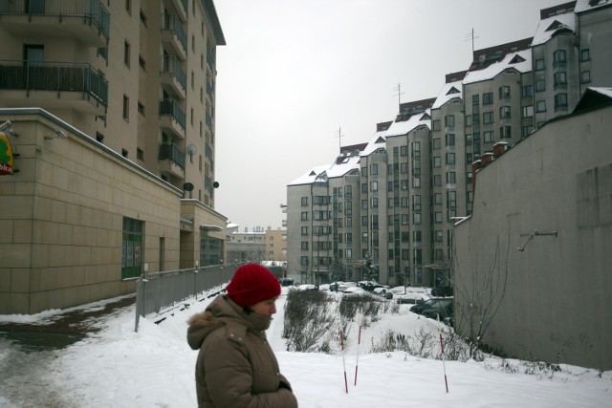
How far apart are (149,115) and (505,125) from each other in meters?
46.5

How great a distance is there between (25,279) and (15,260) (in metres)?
0.55

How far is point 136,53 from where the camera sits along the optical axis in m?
24.0

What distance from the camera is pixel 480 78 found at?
58.2 metres

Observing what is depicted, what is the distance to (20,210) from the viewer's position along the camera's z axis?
36.0 feet

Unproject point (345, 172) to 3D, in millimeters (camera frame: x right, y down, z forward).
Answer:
(7346, -5842, 79125)

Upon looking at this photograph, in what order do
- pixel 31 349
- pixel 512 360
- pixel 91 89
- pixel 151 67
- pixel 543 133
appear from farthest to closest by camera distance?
pixel 151 67
pixel 91 89
pixel 543 133
pixel 512 360
pixel 31 349

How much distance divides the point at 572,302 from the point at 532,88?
169 ft

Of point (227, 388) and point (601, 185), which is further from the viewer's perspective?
point (601, 185)

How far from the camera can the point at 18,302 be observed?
10.8 m

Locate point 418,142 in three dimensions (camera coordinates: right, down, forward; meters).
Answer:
(16.82, -9.16, 64.00)

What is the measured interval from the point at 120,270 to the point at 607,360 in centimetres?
1598

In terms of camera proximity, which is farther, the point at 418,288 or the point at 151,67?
the point at 418,288

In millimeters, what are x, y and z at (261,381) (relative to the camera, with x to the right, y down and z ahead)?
(-251, 1002, 2408)

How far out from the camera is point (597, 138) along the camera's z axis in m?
10.9

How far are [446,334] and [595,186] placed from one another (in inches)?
326

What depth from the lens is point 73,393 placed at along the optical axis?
6.32 meters

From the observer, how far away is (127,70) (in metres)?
22.8

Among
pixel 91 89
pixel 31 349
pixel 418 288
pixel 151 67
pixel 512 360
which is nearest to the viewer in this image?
pixel 31 349

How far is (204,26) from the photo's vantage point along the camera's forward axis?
129 ft

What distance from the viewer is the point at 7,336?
29.5 ft

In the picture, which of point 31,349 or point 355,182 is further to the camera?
point 355,182

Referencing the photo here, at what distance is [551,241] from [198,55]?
3229cm
